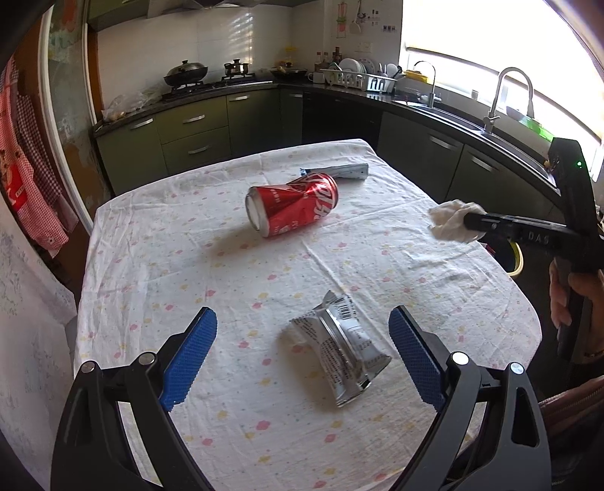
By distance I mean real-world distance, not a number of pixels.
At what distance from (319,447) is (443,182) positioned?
37.07 inches

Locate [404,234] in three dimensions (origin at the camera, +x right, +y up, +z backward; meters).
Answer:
(0.149, 0.021, -0.306)

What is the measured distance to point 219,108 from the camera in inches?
47.78

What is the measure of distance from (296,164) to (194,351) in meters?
0.413

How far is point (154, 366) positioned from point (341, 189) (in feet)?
1.215

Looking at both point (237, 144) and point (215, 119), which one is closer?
point (215, 119)

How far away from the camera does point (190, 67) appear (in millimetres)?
1041

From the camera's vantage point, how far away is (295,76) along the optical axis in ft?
4.603

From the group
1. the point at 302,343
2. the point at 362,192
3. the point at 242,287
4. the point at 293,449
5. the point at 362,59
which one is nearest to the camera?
the point at 293,449

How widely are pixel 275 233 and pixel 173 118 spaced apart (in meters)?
1.330

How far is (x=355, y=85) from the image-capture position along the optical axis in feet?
3.687

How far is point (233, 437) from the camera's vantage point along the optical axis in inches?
5.22

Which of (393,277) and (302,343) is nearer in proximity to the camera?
(302,343)

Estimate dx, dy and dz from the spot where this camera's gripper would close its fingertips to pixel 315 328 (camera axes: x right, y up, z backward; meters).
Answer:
(0.014, -0.031, -0.054)

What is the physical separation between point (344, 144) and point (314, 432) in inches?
20.65

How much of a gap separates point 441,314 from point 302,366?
160 mm

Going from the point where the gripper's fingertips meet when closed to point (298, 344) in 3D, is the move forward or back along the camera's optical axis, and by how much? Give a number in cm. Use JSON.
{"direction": "forward", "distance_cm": 6.6}

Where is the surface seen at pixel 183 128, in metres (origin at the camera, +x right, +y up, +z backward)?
(-0.713, 0.738, -1.160)

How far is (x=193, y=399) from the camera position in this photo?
0.151 m

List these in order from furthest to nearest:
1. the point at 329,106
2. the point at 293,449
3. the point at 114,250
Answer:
the point at 329,106, the point at 114,250, the point at 293,449

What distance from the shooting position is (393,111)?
0.804 meters

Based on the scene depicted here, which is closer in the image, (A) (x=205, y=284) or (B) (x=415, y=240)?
(A) (x=205, y=284)

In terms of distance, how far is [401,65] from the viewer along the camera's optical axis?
104.1 cm

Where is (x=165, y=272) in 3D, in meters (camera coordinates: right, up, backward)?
(-0.162, -0.029, -0.246)

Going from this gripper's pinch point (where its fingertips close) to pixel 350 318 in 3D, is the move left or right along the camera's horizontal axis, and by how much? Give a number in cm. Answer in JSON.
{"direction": "right", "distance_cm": 4.3}

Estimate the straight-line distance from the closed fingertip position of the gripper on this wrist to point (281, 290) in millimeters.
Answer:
109

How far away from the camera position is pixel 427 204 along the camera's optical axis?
365 millimetres
